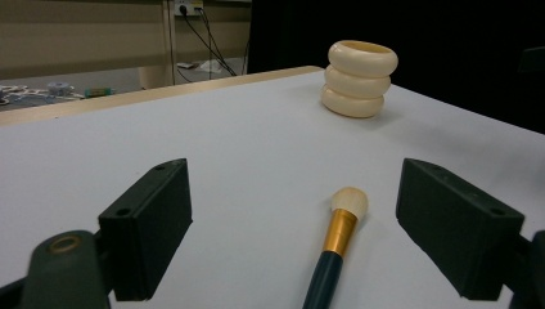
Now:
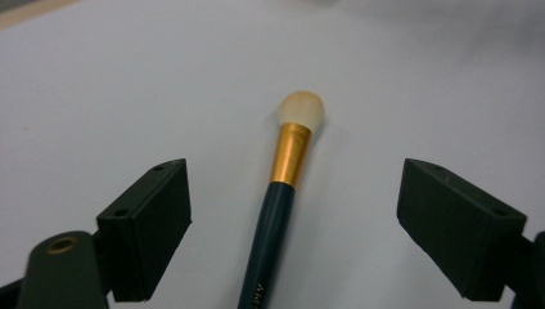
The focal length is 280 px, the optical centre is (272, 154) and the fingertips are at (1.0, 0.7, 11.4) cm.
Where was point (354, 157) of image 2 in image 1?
[392, 247]
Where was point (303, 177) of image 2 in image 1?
[350, 252]
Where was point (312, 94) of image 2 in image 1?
[360, 191]
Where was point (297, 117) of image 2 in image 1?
[348, 206]
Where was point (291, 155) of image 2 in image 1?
[341, 232]
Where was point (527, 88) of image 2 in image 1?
out of view
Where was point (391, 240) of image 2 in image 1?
out of view
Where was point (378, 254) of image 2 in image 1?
out of view
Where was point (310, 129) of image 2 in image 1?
[357, 217]
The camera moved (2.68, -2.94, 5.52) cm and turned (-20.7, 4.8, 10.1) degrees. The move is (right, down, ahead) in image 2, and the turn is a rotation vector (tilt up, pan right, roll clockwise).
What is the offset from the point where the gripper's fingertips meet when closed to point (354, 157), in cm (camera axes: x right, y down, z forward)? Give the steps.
Match in image 1: (392, 247)
Lens distortion: small
Without the rotation = (392, 247) rotated by (20.7, -4.8, -10.1) degrees = (366, 123)
Parallax in y = 123 − 157 = -34 px
Pixels from centre = 123 − 154 = -31 px
Depth = (focal length × move down − pixels from centre × move ahead) ÷ parallax = (280 × (-2.94) − (-31) × 5.52) ÷ (-34) = (-823.2 − (-171.12)) ÷ (-34) = -652.08 ÷ (-34) = 19.2 cm
Right of the camera = (x − centre x) × depth ÷ focal length = (354 − 272) × 19.2 ÷ 280 = 5.6 cm
Down from the camera = (y − centre y) × depth ÷ focal length = (157 − 154) × 19.2 ÷ 280 = 0.2 cm
From the fingertips = (right, down, depth) − fingertips = (5.6, 0.2, 19.2) − (1.0, 0.7, 11.4) = (4.6, -0.5, 7.8) cm
Is that point where the fingertips would close? no
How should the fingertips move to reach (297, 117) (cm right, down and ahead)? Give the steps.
Match in image 1: (348, 206)
Lens distortion: small
Without the rotation = (348, 206) rotated by (20.7, -4.8, -10.1) degrees = (322, 92)
Parallax in x = 322 − 297 = 25 px
Pixels from centre = 322 − 272 = 50 px
Depth = (focal length × move right − pixels from centre × move ahead) ÷ parallax = (280 × 2.68 − 50 × 5.52) ÷ 25 = (750.4 − 276) ÷ 25 = 474.4 ÷ 25 = 19.0 cm
Right of the camera = (x − centre x) × depth ÷ focal length = (297 − 272) × 19.0 ÷ 280 = 1.7 cm
Down from the camera = (y − centre y) × depth ÷ focal length = (117 − 154) × 19.0 ÷ 280 = -2.5 cm
From the fingertips = (right, down, depth) − fingertips = (1.7, -2.5, 19.0) − (1.0, 0.7, 11.4) = (0.7, -3.2, 7.6) cm
Is that point where the fingertips would close? no
